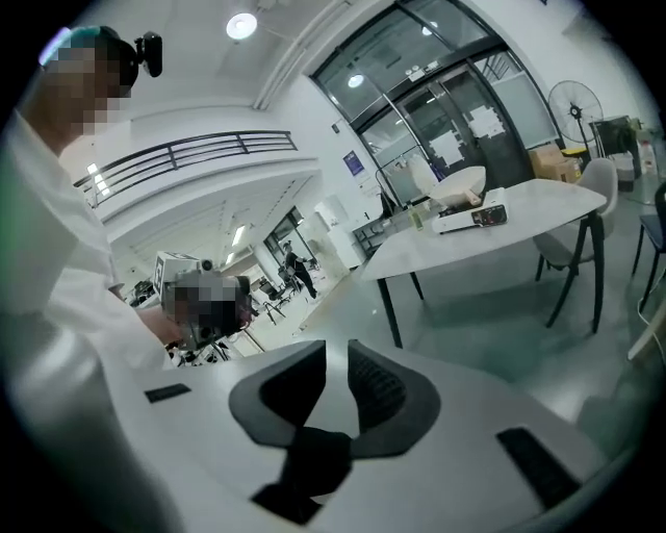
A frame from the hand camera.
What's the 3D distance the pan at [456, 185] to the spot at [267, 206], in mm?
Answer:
Close to 4635 millimeters.
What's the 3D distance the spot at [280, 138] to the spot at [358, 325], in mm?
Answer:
Close to 4074 millimeters.
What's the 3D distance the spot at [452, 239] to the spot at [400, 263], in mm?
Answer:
Close to 251 millimeters.
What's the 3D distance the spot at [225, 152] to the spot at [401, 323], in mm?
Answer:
Close to 3576 millimeters.
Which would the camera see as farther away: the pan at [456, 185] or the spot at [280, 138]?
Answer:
The spot at [280, 138], it's more distant.
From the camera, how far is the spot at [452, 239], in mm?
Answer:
About 578 millimeters from the camera.
